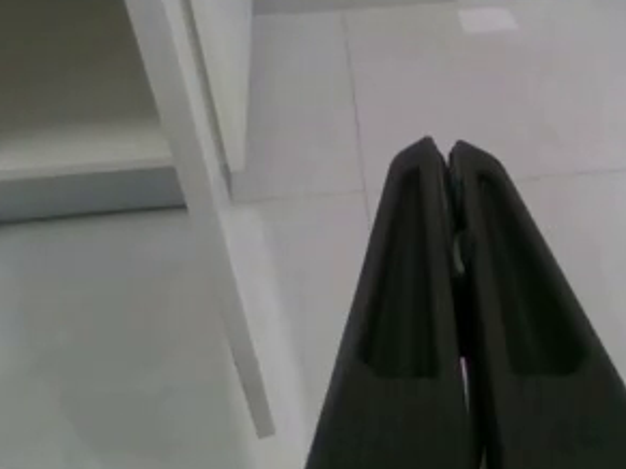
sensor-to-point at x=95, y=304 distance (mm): 924
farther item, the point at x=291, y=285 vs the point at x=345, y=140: point at x=345, y=140
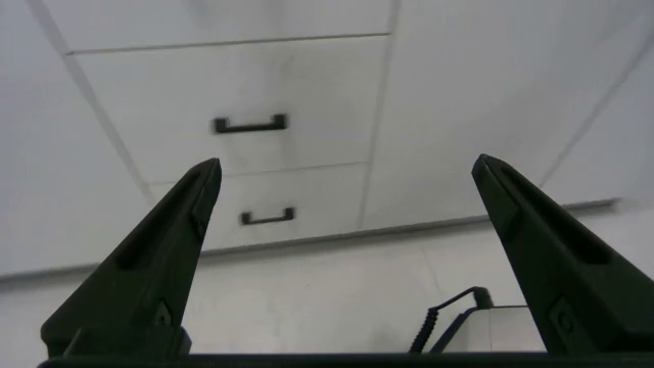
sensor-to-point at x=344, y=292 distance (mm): 754
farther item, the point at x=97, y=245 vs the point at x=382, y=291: point at x=382, y=291
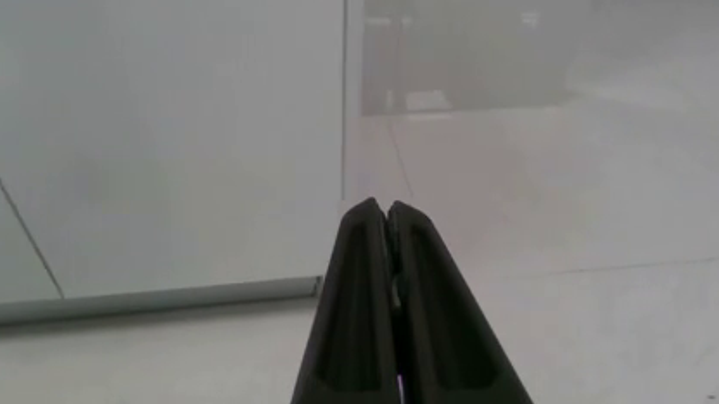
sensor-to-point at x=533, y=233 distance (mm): 1031
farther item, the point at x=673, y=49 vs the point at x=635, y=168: point at x=673, y=49
